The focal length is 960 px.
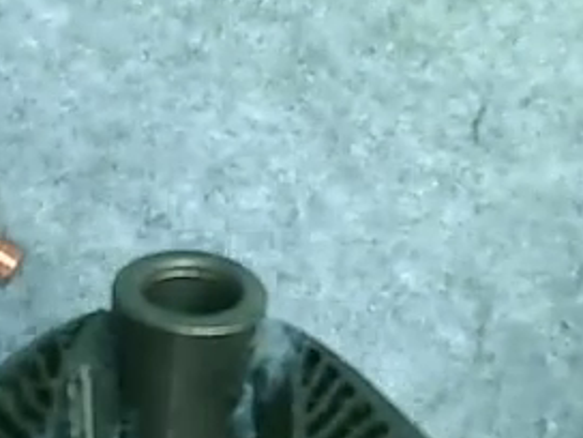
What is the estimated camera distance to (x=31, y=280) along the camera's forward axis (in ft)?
0.671

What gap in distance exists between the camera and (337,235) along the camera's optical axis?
21.1cm

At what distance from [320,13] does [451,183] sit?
4.7 centimetres

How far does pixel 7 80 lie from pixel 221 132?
0.150 ft

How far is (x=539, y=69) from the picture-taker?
21.0 centimetres

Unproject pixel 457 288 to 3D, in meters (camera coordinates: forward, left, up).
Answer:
(0.218, -0.037, -0.015)

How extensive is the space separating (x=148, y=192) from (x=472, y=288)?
75mm

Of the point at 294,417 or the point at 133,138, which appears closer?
the point at 294,417

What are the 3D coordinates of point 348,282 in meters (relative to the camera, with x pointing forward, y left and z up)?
(0.214, -0.012, -0.014)

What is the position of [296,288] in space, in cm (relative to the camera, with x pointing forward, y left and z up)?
(21.3, -0.1, -1.5)

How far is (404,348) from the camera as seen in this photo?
219 mm

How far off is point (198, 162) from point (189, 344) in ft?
0.322

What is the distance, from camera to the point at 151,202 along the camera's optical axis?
20.4cm

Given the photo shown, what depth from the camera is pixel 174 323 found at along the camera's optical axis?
0.110 m

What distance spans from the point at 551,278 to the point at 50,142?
0.373 ft

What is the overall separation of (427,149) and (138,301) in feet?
0.363

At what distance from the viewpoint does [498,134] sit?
0.212 metres

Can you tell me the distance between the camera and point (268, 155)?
0.206 meters

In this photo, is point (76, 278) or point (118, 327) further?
point (76, 278)

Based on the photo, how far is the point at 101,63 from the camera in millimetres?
197
